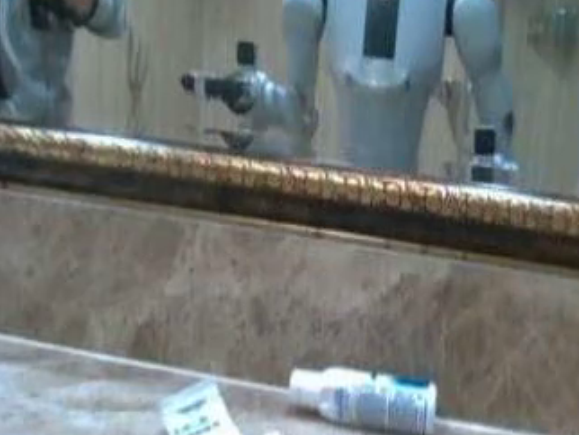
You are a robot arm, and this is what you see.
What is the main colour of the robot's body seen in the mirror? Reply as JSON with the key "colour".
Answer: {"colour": "white"}
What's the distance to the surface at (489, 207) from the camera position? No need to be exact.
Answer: The surface at (489, 207) sits about 0.52 m away.
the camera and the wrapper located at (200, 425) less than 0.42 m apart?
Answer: No
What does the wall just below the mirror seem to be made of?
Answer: It seems to be made of brown marble or a marble-like stone.
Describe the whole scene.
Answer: A mirror in an ornate frame reflects a pale robot, with part of a person holding something dark at the left. Below the mirror, a small bottle lies on its side on a brownish surface, next to a small whitish item with printing on it.
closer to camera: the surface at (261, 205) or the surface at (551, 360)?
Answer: I'd say the surface at (551, 360).
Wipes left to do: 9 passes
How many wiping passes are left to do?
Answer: 9 passes
